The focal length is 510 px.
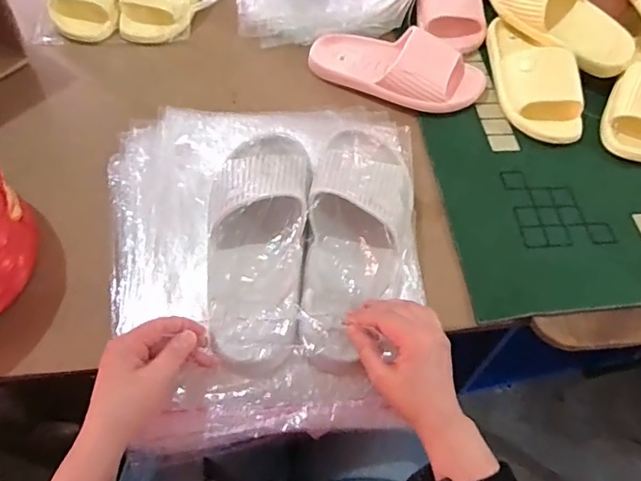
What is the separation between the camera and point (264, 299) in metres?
0.527

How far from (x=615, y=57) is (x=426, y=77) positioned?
0.969 feet

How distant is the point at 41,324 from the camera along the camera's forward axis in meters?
0.545

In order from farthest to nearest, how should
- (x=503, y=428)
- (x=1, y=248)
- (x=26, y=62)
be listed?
(x=503, y=428)
(x=26, y=62)
(x=1, y=248)

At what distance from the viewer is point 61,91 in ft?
2.432

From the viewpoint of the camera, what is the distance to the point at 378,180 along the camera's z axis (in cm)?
58.0

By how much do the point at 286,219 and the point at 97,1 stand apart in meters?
0.522

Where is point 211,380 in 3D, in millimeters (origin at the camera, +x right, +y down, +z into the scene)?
(-107, 139, 508)

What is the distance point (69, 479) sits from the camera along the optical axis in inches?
16.46

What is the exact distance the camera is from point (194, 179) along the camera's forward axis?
2.028 feet

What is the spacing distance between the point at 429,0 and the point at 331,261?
0.507 m

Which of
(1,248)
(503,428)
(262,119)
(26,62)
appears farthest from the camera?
(503,428)

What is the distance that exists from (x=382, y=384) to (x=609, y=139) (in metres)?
0.507

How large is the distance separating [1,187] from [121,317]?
0.560 feet

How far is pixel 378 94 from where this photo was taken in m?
0.748

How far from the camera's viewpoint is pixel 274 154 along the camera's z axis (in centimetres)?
60.3

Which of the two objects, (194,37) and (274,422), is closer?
(274,422)

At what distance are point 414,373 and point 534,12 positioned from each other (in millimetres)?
601

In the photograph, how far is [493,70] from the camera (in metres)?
0.769

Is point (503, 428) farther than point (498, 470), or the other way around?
point (503, 428)

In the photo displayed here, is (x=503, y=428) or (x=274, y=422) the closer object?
(x=274, y=422)

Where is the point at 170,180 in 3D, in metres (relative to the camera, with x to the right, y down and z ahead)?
(-0.175, -0.069, 0.615)

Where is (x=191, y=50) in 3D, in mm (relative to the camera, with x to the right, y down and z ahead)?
(-194, -286, 802)
